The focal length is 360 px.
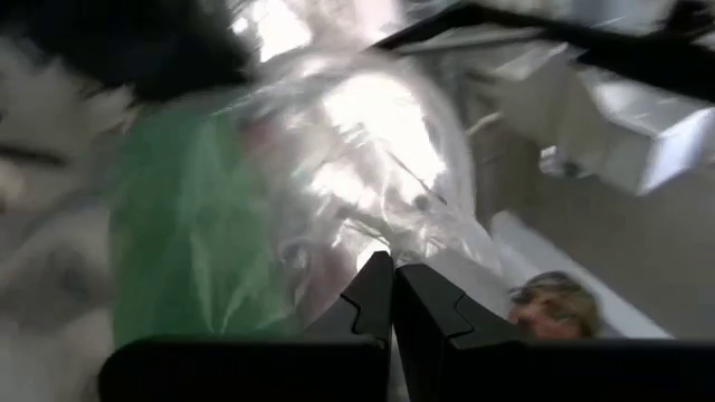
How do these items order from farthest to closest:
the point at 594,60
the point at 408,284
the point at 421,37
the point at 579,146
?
the point at 579,146 > the point at 421,37 > the point at 594,60 > the point at 408,284

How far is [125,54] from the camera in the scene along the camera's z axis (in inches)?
5.86

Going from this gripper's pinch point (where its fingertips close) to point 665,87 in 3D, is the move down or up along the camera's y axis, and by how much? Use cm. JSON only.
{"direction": "up", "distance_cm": 17.0}

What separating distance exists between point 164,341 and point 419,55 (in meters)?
0.794

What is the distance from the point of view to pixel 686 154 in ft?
4.898

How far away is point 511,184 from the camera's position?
9.789ft

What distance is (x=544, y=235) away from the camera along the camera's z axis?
300.7 cm

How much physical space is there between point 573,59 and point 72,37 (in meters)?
0.635

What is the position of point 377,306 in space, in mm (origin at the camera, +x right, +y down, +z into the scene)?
(3, 20, 69)

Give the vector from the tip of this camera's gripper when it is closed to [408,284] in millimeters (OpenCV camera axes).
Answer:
(1, -1, -29)

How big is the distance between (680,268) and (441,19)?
2.068 m

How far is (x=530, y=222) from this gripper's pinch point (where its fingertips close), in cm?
336.0

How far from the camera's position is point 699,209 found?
1691mm

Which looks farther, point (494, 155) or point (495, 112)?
point (494, 155)

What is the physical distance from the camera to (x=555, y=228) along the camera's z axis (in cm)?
282.0

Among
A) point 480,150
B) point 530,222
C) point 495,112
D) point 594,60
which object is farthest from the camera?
point 530,222

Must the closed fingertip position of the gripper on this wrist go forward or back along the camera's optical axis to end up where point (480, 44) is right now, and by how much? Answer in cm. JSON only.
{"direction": "forward", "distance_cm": 57.9}

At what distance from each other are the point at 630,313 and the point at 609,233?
62.1 centimetres

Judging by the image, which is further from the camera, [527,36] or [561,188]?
[561,188]

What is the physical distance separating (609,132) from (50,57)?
1.865 meters

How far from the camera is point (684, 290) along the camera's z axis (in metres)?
1.973

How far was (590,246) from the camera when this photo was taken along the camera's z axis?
2.531 meters

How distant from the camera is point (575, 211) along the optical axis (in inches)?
98.37

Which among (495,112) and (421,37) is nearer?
(421,37)

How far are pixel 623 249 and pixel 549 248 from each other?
790 millimetres

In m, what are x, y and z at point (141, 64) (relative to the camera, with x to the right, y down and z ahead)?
(-0.091, -0.058, 0.150)

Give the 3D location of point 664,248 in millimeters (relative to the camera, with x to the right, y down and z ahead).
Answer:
(1675, 244, 1969)
